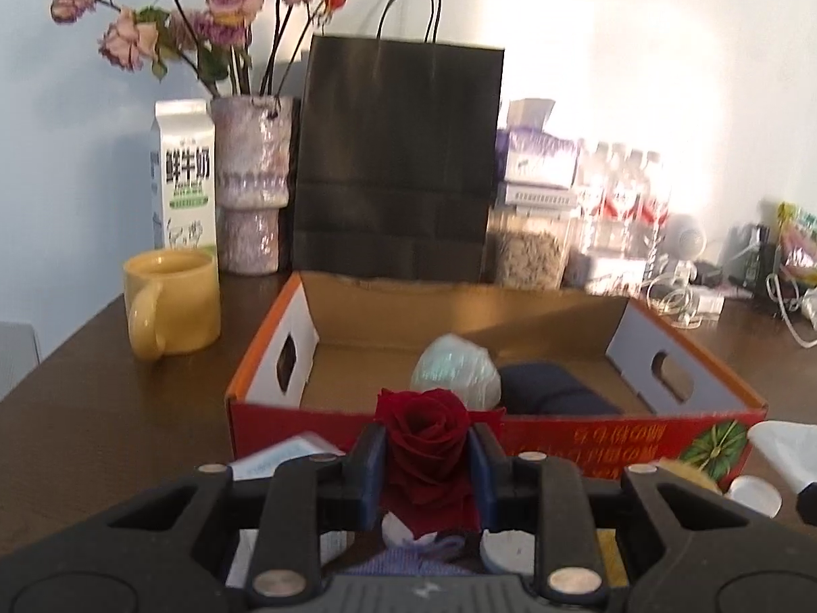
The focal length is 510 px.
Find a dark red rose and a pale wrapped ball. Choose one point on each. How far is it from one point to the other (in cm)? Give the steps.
Dark red rose: pixel (429, 442), depth ≈ 14.1 cm
Pale wrapped ball: pixel (456, 371), depth ≈ 33.8 cm
Difference in the image plane ≈ 1.9 cm
Depth difference = 33.8 - 14.1 = 19.7 cm
Total distance = sqrt(difference in the image plane^2 + depth difference^2) = sqrt(1.9^2 + 19.7^2) = 19.8 cm
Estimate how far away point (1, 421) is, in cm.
27.6
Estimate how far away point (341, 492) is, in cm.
9.7
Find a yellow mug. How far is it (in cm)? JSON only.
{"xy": [172, 304], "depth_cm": 39.8}
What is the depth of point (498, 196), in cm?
63.0
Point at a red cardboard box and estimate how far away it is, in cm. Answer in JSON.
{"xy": [622, 436], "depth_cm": 25.7}
